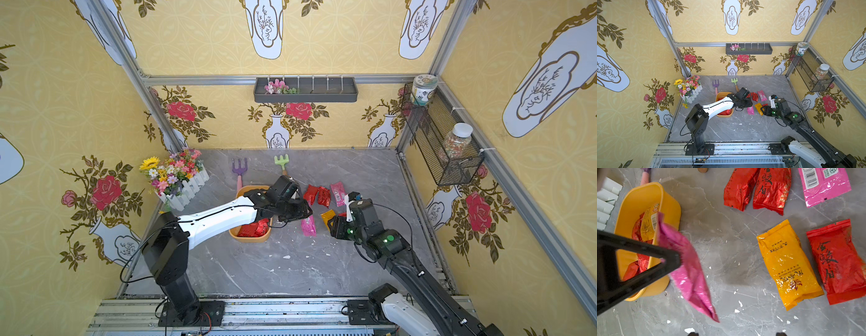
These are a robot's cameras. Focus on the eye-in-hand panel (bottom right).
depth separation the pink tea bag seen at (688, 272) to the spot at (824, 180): 3.4 cm.
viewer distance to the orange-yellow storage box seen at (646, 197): 38.9 cm.
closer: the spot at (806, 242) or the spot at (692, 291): The spot at (692, 291).
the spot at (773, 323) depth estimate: 22.6 cm.
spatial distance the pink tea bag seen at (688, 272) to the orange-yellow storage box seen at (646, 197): 31.9 cm.
